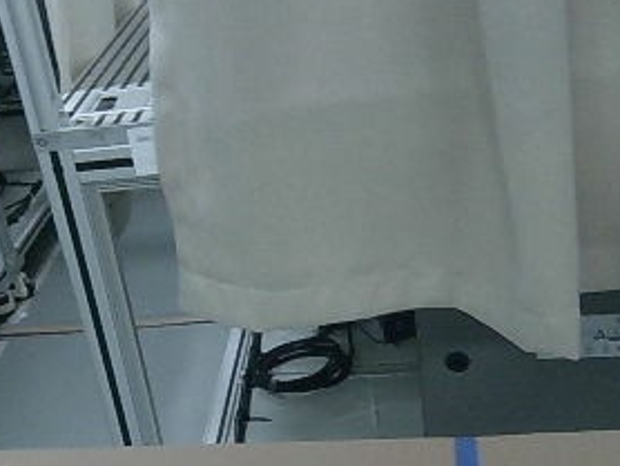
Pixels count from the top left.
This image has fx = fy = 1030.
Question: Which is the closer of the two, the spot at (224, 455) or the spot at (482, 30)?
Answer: the spot at (224, 455)

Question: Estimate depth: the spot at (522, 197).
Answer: 96.8 centimetres

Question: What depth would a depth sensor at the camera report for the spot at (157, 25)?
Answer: 99.6 centimetres

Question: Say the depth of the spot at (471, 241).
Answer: 107.0 centimetres

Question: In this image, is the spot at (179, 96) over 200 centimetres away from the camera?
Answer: nope

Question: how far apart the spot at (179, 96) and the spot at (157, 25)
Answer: 6.9 centimetres

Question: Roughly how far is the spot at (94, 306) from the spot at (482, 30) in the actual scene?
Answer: 51.6 centimetres

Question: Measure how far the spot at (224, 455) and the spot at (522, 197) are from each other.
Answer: 55.4 centimetres

